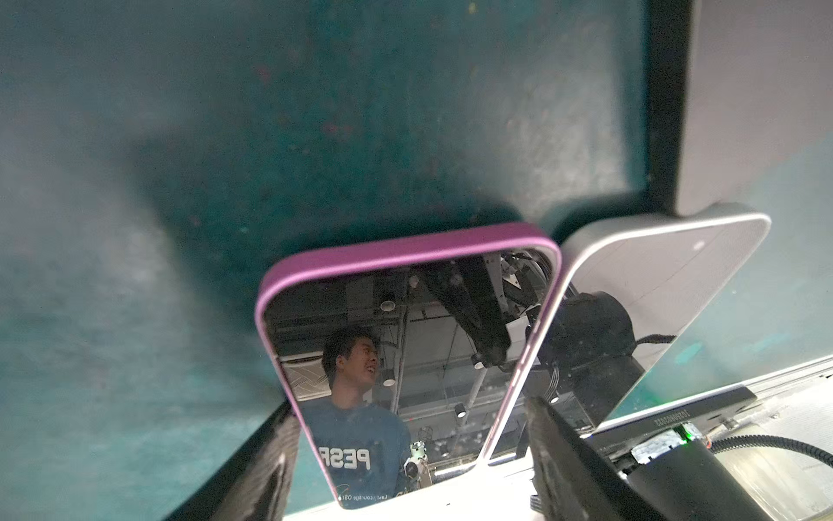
> If this image were rotated 180 degrees, on which side of the white-edged phone seen at (653, 279) would the purple-edged phone seen at (406, 361) be, right or left?
right
> Which way do you tap the white-edged phone seen at (653, 279), left or right in this view, to close the gap between it and the purple-edged phone seen at (406, 361)?
left
